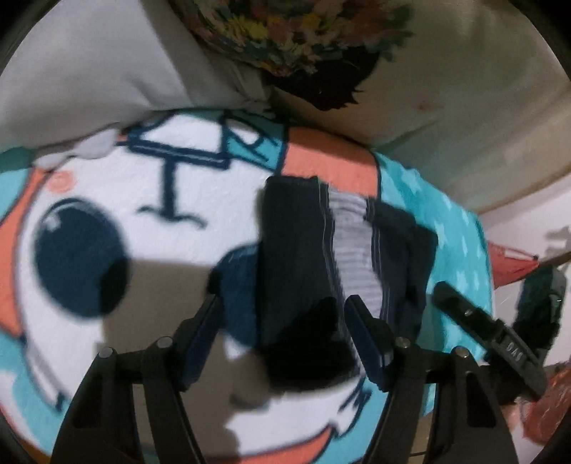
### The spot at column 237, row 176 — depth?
0.178 meters.

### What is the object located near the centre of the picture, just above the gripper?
It is a dark, rock-like object with a lighter grey patch on its side.

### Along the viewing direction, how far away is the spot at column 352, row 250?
0.148 meters.

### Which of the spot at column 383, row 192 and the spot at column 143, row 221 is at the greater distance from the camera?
The spot at column 383, row 192.

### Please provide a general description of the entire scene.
A black gripper is positioned over a dark, rock-like object resting on a white surface with a colourful printed border of teal and orange. Fabric, part of it with a floral pattern, lies along the top of the image. Another dark mechanical part is visible at the right edge.

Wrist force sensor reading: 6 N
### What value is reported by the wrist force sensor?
The wrist force sensor reports a value of 6 N.

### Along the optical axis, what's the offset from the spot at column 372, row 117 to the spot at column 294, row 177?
-0.031 meters.

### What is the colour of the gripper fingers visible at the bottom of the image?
Black

